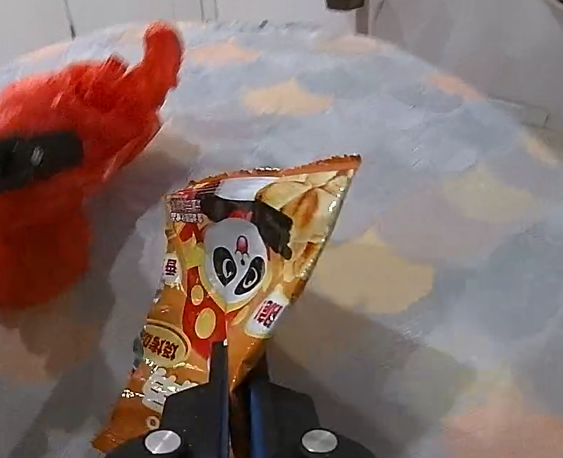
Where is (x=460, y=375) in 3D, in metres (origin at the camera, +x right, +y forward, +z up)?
(0.068, 0.146, -0.053)

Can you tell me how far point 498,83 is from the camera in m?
1.628

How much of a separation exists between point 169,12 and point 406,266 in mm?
2019

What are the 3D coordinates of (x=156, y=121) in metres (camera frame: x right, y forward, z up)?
(-0.064, 0.215, 0.056)

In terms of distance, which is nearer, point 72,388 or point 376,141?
point 72,388

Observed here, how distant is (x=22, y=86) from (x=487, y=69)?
1846mm

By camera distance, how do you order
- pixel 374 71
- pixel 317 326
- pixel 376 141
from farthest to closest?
1. pixel 374 71
2. pixel 376 141
3. pixel 317 326

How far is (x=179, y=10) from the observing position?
180.5 centimetres

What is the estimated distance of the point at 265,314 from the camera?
0.340 feet

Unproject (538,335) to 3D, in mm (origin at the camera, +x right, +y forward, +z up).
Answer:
(109, 156, -42)

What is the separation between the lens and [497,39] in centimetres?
150.5

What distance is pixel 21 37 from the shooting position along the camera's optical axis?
181.0cm

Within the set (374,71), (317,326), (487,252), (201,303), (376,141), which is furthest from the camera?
(374,71)

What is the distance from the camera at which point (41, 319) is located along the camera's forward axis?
0.531 ft

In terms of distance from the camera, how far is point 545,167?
236 mm

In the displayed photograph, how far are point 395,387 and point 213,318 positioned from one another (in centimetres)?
7.1

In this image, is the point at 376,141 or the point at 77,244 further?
the point at 376,141

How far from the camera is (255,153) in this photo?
0.239 metres

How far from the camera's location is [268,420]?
0.084m

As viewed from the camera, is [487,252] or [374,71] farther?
[374,71]

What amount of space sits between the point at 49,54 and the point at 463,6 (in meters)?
1.628

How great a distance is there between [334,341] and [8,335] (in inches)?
5.36

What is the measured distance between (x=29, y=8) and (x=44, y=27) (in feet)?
0.478
